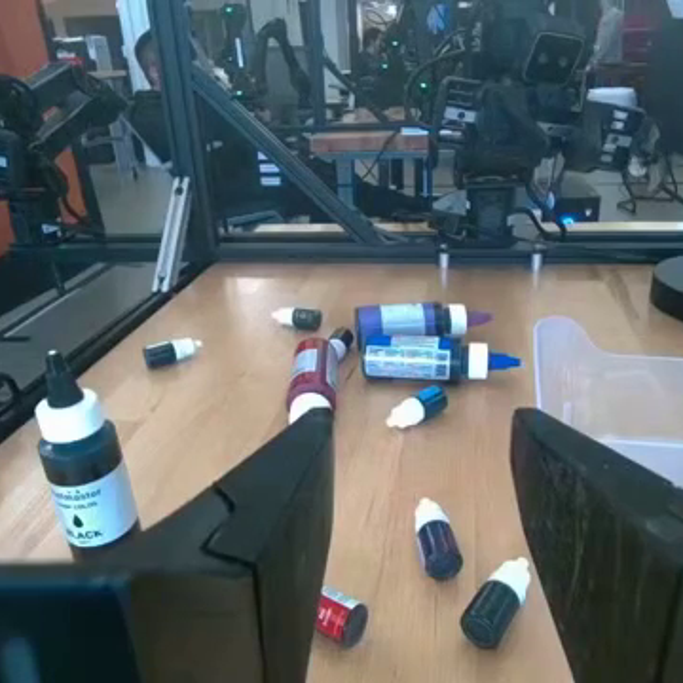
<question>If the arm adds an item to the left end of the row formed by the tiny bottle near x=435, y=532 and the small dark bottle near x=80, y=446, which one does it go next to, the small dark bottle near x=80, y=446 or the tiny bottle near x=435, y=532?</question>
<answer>the small dark bottle</answer>
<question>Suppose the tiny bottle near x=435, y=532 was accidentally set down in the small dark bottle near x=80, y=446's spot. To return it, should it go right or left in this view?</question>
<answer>right</answer>
